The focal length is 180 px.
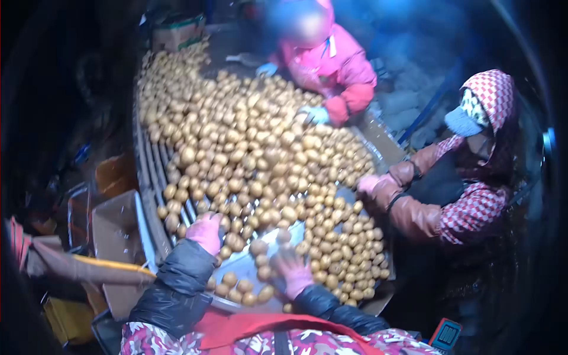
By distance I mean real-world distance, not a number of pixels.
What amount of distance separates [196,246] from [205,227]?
0.058m

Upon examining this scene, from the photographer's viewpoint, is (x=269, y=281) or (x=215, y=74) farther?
(x=215, y=74)

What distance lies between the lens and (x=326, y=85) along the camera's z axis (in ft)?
2.590

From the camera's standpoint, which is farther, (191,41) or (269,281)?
(191,41)

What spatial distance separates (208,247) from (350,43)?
888 millimetres

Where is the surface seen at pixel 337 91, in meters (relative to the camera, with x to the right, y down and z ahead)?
(0.286, -0.403, 0.791)

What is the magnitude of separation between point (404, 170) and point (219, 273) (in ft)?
2.614

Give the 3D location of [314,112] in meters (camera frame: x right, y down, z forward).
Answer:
(0.152, -0.262, 0.729)

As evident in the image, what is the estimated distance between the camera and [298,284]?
43.9cm

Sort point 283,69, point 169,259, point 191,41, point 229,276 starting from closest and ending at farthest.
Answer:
point 169,259, point 229,276, point 283,69, point 191,41

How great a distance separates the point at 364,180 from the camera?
0.674 m

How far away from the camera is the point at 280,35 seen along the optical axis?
2.434ft

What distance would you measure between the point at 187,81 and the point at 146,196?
0.623 m

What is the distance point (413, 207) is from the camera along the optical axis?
420 mm

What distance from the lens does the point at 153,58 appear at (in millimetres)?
929

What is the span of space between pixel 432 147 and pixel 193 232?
36.02 inches

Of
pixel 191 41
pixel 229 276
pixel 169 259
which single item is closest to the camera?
pixel 169 259

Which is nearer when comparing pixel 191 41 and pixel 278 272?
pixel 278 272

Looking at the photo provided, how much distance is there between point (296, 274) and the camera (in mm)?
459

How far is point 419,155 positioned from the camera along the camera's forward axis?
23.73 inches

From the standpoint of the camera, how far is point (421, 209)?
1.299 ft

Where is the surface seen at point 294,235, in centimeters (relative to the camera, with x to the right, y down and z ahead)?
(5.5, 20.4, 58.9)

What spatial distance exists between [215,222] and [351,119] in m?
1.024
